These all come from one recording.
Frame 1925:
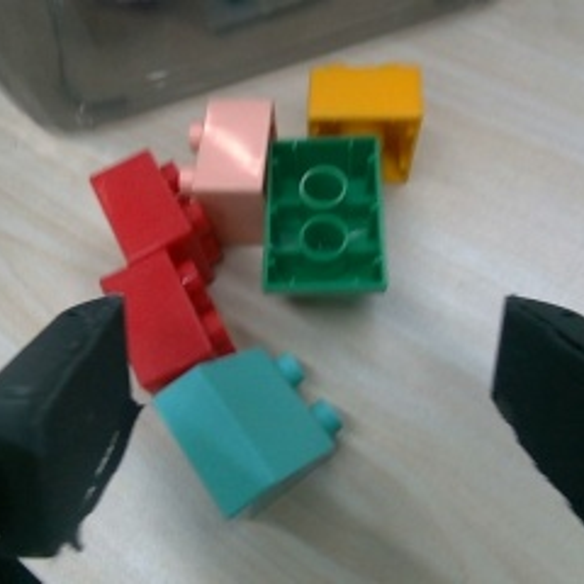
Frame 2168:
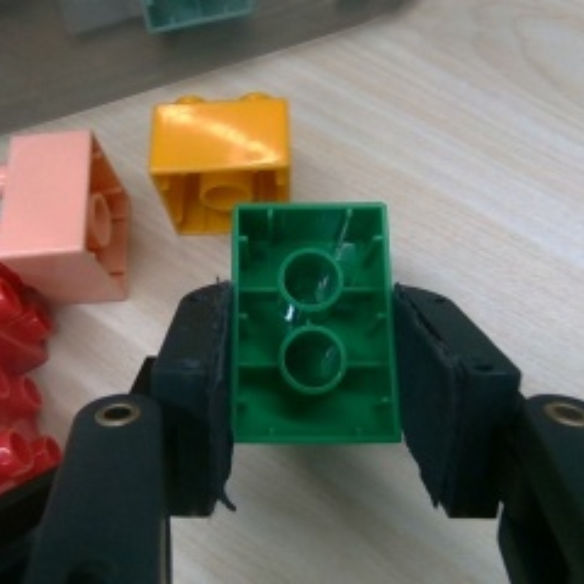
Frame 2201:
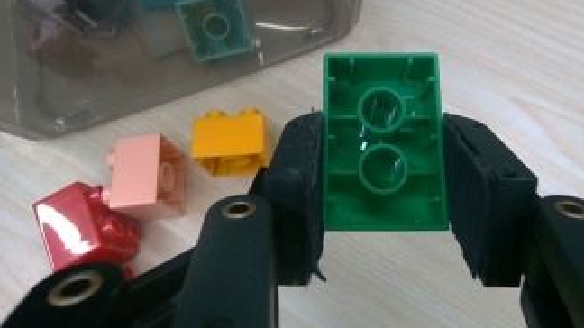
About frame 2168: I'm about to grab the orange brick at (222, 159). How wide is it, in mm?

31

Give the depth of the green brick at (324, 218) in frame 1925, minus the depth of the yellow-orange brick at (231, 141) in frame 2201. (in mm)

-26

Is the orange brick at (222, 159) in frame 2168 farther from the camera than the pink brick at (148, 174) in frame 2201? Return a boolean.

False

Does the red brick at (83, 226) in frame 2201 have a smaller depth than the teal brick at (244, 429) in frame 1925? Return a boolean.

False

